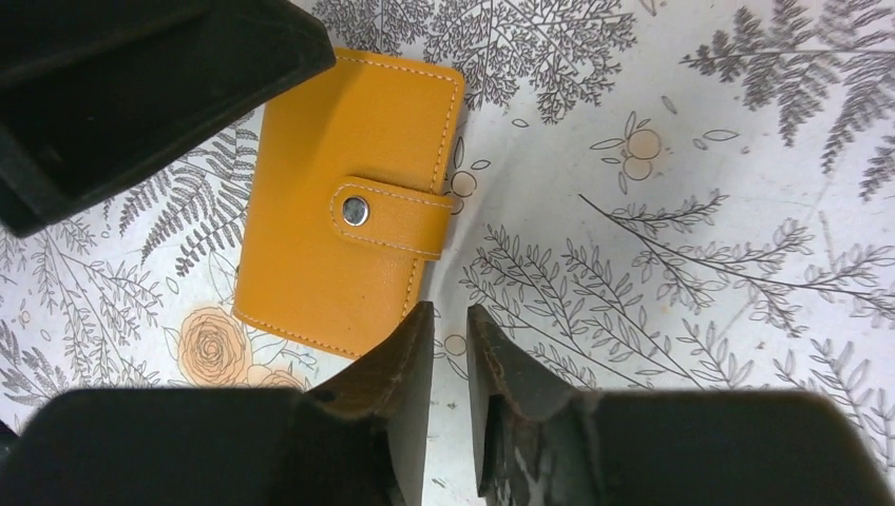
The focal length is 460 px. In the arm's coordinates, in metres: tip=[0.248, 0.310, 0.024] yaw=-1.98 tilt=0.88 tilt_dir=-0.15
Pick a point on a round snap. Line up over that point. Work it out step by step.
Round snap: at (356, 208)
Going straight down, the gripper lands at: (464, 307)
Error right in the image ~ -0.029 m
Error up in the image ~ 0.035 m
Image right, in the arm's axes = (cos(yaw), sin(yaw)) = (cos(-1.98), sin(-1.98)) = (-0.398, -0.917)
Image up, in the arm's axes = (-sin(yaw), cos(yaw)) = (0.917, -0.398)
Move = error right * image right + error up * image up = -0.029 * (-0.398, -0.917) + 0.035 * (0.917, -0.398) = (0.044, 0.013) m
Target = tip + move = (0.248, 0.310) + (0.044, 0.013) = (0.292, 0.323) m
Length of the move = sqrt(0.044**2 + 0.013**2) = 0.046 m
Lined up already (within 0.02 m)? 0.046 >= 0.02, so no
